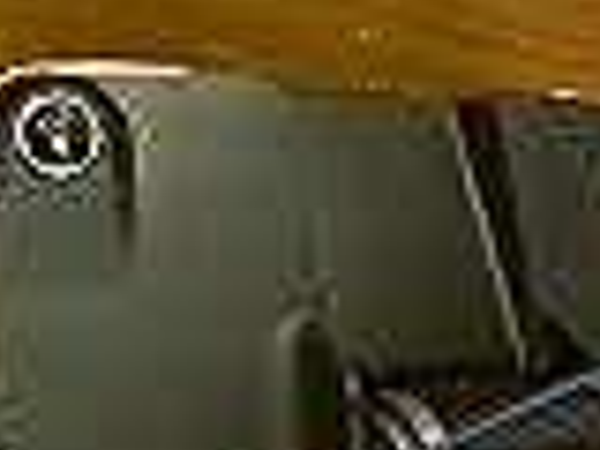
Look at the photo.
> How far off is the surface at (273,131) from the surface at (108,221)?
about 14.2 cm
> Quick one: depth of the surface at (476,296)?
about 56.9 cm
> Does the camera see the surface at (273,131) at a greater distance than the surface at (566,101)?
no
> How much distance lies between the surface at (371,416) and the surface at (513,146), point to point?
about 28.6 cm
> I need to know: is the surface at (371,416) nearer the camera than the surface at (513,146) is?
yes
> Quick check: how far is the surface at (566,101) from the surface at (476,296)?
about 19.6 cm
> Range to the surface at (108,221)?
about 44.2 cm
